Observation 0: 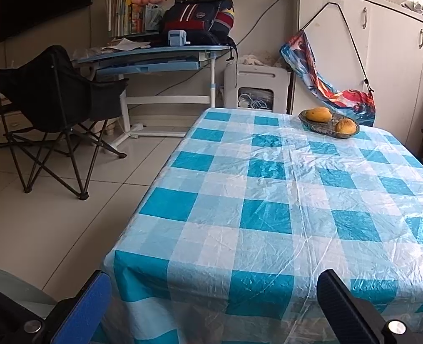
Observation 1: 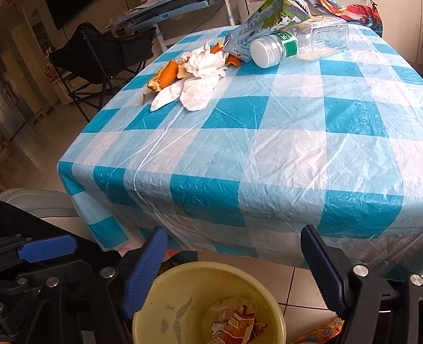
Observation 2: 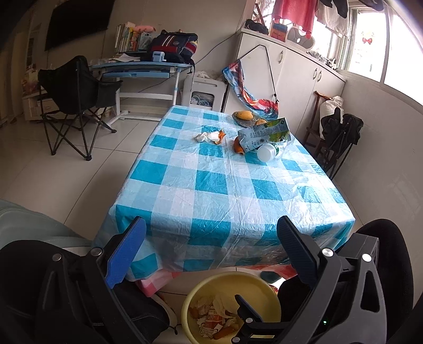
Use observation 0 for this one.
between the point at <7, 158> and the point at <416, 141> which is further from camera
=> point at <7, 158>
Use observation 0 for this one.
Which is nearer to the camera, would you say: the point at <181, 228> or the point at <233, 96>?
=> point at <181, 228>
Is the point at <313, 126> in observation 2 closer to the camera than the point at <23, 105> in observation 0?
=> no
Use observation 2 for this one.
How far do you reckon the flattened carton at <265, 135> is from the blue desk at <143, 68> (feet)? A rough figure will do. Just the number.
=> 4
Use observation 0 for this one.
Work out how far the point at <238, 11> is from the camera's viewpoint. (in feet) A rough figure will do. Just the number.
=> 4
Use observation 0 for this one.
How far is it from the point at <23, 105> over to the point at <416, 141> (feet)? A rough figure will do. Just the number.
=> 7
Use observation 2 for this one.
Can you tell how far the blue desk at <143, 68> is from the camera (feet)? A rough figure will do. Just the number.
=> 3
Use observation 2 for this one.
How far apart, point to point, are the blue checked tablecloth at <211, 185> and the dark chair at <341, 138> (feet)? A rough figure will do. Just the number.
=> 4
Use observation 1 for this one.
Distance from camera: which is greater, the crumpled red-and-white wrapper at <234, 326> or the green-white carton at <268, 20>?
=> crumpled red-and-white wrapper
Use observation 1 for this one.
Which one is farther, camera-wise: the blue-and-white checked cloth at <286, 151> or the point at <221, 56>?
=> point at <221, 56>
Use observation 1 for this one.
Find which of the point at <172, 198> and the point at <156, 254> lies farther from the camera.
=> point at <172, 198>
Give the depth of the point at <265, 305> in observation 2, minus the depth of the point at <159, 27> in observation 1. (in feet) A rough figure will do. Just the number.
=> -4
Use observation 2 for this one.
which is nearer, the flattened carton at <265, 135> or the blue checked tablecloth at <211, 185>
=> blue checked tablecloth
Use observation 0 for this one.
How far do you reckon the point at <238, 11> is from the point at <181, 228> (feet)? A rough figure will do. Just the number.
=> 5
